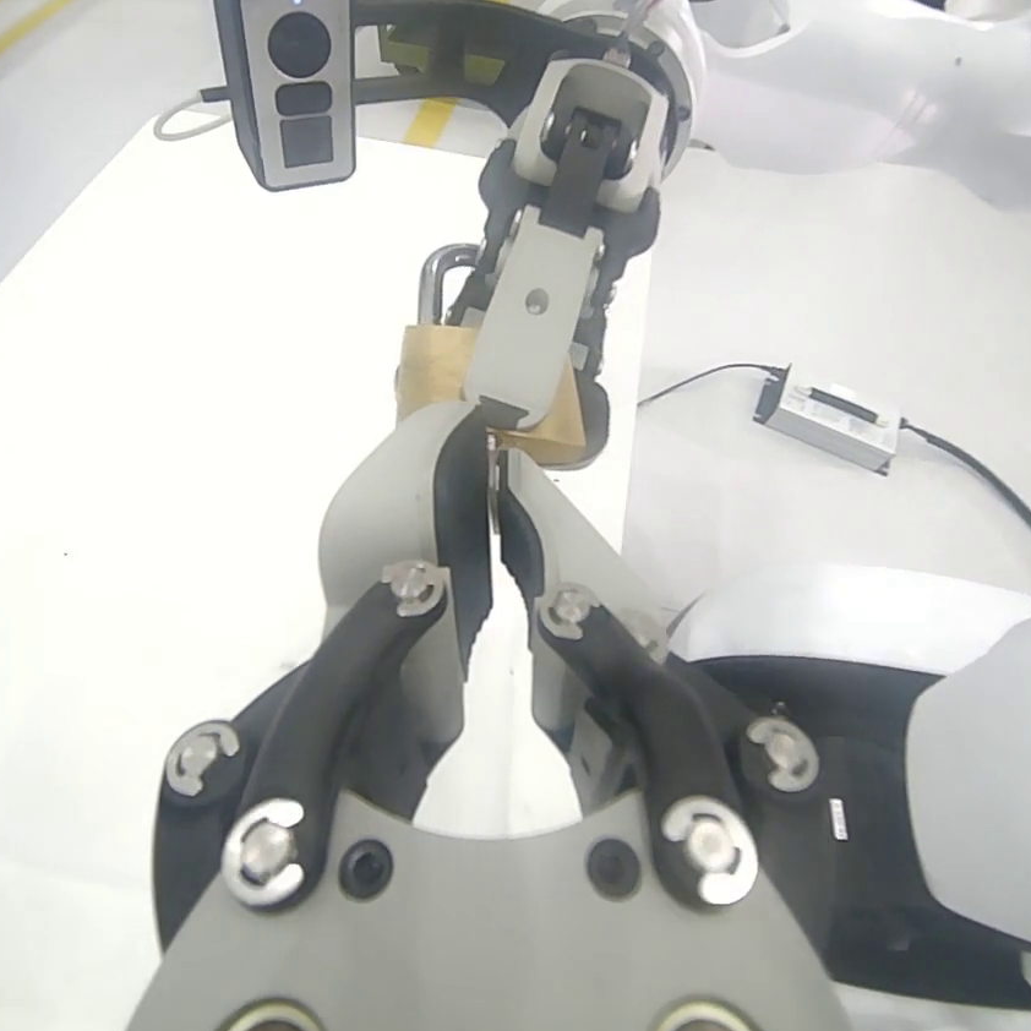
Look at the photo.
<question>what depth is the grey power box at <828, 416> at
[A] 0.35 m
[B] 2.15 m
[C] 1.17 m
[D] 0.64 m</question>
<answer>[C] 1.17 m</answer>
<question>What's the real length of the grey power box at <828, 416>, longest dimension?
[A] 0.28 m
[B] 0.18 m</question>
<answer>[A] 0.28 m</answer>
